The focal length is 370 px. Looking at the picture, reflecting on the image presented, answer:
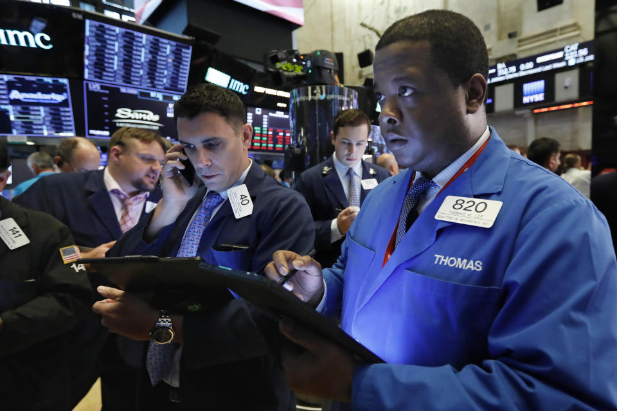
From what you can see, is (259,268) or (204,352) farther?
(259,268)

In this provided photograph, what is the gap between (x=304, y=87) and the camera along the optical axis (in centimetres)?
363

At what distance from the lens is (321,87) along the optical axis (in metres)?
3.52

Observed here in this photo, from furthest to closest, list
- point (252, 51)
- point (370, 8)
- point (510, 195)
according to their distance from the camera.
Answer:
point (370, 8), point (252, 51), point (510, 195)

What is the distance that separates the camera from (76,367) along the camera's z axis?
2113mm

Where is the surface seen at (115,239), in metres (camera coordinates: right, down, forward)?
(-1.31, 0.23, 2.48)

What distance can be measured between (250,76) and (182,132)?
4131mm

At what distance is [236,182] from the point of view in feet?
5.40

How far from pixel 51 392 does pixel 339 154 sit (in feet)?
7.38

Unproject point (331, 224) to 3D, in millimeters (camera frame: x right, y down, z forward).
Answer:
(160, 133, 2568)

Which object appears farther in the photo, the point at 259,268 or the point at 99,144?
the point at 99,144

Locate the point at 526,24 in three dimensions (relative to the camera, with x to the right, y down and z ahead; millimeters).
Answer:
(5730, -4782, 9617)

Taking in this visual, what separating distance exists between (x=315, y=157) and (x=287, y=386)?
2.87m

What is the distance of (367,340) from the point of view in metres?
0.97

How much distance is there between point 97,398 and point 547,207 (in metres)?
3.32

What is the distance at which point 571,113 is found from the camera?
921 centimetres

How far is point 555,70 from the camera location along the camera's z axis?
877cm

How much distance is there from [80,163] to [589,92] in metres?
10.2

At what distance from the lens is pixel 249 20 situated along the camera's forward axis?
6.55 m

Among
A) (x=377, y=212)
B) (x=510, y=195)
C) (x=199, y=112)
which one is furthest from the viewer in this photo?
(x=199, y=112)

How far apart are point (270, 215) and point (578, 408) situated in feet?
3.59

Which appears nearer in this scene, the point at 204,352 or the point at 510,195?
the point at 510,195

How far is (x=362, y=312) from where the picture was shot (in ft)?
3.25
